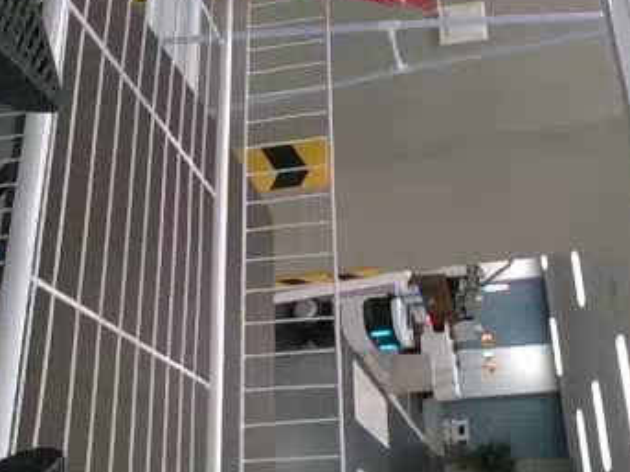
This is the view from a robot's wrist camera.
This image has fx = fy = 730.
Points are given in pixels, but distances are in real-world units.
Prompt: how far is it the spot at pixel (x=581, y=6) to the spot at pixel (x=419, y=76)
No need to be exact. Say it as you would aloud.
Response: Forty-three centimetres

Prompt: Depth of the spot at pixel (x=540, y=197) from the viewer? No need to be exact. Say it as you would aloud.
Response: One hundred ninety-eight centimetres

Prompt: How far from the spot at pixel (x=403, y=127) is the spot at pixel (x=539, y=8)? No need to be exact. Say it as you would aloud.
Response: Forty-seven centimetres

Prompt: How far is the spot at pixel (x=522, y=92) from the spot at pixel (x=337, y=158)? No need to be exact. Say it as you would aloud.
Response: Forty-seven centimetres

Prompt: Need depth of the spot at pixel (x=581, y=6) from the camera. No need to be exact. Say it as you would aloud.
Response: One hundred eighty centimetres

Prompt: Camera distance of the spot at pixel (x=539, y=8)? No need to be exact. Say it as you would aloud.
Response: One hundred eighty-three centimetres

Prompt: depth from camera for the spot at pixel (x=522, y=92)
No need to be exact. Say it as you would aloud.
Response: One hundred seventy-five centimetres

Prompt: the depth at the spot at pixel (x=419, y=76)? No need to be exact. Say it as you would aloud.
Response: One hundred eighty-four centimetres

